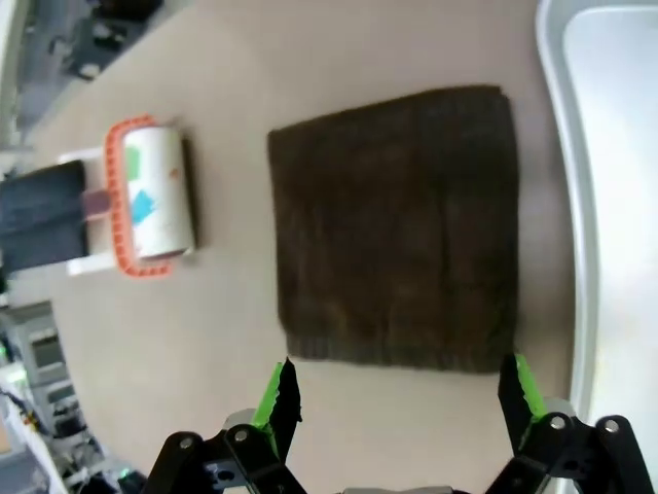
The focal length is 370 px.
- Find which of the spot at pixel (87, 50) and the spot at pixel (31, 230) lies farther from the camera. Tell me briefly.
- Farther: the spot at pixel (87, 50)
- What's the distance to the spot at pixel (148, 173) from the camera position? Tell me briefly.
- About 27.3 cm.
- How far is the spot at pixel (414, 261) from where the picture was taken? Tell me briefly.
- Depth: 21.3 cm.
